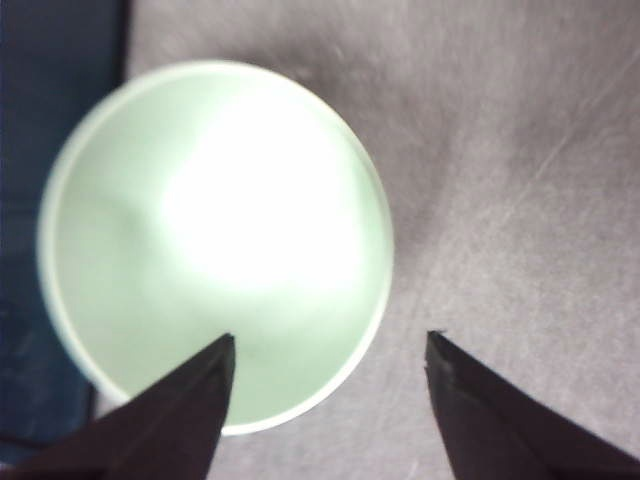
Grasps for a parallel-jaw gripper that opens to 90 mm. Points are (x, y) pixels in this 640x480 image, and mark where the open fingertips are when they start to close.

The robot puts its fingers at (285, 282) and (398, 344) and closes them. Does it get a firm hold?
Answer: Yes

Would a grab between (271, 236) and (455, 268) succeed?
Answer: Yes

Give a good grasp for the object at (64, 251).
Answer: [[212, 60], [231, 177]]

